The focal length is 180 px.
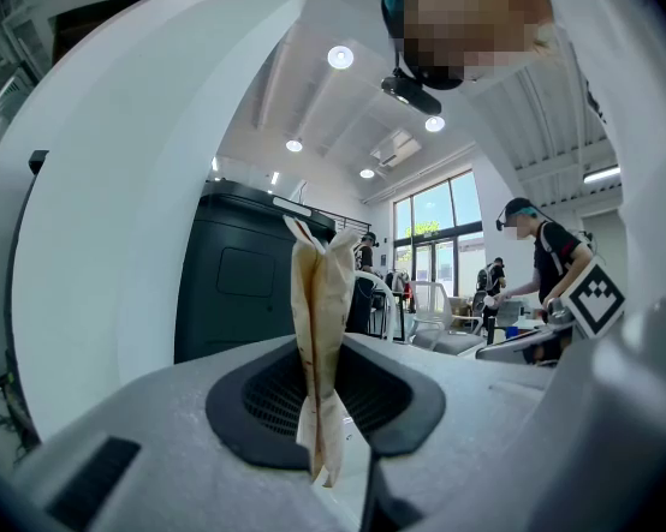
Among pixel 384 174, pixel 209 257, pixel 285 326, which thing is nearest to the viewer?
pixel 209 257

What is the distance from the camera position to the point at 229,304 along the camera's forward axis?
17.29 inches

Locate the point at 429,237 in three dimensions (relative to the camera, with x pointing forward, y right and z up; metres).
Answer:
(5.414, 3.095, 0.871)

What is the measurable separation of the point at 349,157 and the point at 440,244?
418.3 centimetres

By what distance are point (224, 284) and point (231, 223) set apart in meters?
0.164

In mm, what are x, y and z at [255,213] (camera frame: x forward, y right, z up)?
(474, -221, 149)

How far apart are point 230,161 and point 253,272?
227.20 inches

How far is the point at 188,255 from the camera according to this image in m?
0.387

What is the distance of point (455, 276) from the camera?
473.4cm

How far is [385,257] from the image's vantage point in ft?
21.187

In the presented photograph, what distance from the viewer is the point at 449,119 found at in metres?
3.467

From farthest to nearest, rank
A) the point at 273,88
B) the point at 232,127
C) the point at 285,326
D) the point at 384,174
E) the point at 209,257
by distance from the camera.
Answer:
1. the point at 384,174
2. the point at 232,127
3. the point at 273,88
4. the point at 285,326
5. the point at 209,257

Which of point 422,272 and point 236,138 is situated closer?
point 236,138

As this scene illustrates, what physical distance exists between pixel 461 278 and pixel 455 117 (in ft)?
14.301

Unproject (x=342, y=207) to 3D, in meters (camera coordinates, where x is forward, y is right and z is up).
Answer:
(6.333, 0.340, 2.127)

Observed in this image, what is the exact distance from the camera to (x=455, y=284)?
4.715m

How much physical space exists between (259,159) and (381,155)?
377.5 centimetres

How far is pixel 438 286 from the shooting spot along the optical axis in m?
1.576

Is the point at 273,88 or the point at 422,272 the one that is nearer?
the point at 273,88

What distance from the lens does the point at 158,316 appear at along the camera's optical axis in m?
0.234

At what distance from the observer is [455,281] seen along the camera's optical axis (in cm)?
473.4

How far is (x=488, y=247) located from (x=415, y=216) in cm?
272.0
